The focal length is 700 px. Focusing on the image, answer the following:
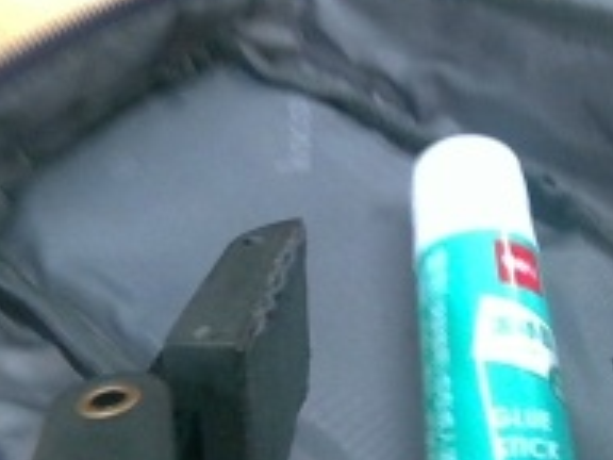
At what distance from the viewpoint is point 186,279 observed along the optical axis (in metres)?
0.169

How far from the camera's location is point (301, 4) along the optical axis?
207 millimetres

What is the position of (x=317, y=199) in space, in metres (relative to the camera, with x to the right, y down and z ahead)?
(0.003, -0.008, 0.177)

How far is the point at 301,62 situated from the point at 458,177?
3.16 inches

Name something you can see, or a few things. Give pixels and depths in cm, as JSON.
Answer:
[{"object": "glue stick", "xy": [486, 378], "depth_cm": 11.1}]

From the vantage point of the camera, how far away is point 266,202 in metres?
0.180

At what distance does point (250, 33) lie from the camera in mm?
213

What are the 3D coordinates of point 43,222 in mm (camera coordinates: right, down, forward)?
(-65, -2, 186)

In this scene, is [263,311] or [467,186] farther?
[467,186]

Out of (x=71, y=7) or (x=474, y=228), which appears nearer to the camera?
(x=474, y=228)

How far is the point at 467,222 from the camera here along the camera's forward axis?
0.438 feet

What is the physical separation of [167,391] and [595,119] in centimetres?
12.2

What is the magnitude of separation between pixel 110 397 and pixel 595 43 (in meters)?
0.128

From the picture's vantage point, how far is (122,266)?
0.173 m

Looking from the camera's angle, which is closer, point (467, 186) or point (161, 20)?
point (467, 186)

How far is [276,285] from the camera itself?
0.276ft

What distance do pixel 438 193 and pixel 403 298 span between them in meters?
0.026

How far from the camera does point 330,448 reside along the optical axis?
0.136 m
